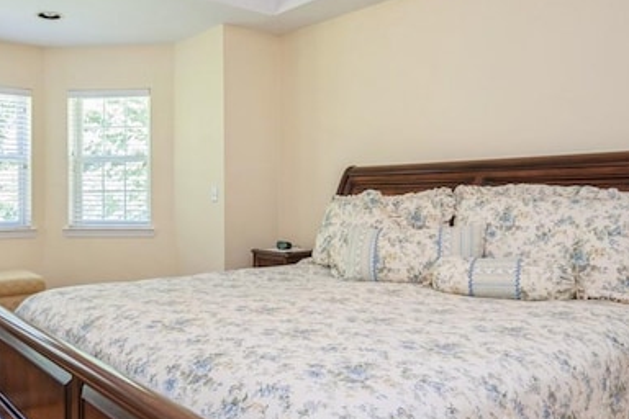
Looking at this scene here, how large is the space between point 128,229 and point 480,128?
2986 millimetres

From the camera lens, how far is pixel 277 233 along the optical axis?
15.2 ft

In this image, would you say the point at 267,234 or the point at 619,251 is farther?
the point at 267,234

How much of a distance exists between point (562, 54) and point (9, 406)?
3132 mm

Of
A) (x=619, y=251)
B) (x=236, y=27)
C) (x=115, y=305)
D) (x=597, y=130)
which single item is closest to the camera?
(x=115, y=305)

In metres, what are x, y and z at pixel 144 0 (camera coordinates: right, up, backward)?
(-1.12, 1.38, -3.63)

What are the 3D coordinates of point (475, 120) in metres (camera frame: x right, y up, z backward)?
(0.92, 0.52, -3.48)

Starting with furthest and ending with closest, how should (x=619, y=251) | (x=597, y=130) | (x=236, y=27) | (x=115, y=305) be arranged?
(x=236, y=27)
(x=597, y=130)
(x=619, y=251)
(x=115, y=305)

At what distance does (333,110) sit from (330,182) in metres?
0.53

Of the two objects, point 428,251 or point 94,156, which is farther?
point 94,156

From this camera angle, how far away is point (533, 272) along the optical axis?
2.49 meters

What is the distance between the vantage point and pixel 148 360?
156cm

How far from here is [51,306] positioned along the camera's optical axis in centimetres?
216

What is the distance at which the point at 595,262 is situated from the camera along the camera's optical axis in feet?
8.08

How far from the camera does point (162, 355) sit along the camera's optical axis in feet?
5.06

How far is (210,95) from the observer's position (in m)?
4.37

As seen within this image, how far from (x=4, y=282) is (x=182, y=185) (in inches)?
62.5

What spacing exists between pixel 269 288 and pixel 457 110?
1735 millimetres

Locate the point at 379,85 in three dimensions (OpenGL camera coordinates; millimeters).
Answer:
(420, 836, -3948)

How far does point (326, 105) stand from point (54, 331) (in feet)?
9.15

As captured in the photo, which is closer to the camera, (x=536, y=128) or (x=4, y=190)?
(x=536, y=128)

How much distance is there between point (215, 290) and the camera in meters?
2.45

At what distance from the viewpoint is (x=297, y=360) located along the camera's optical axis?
1443 mm
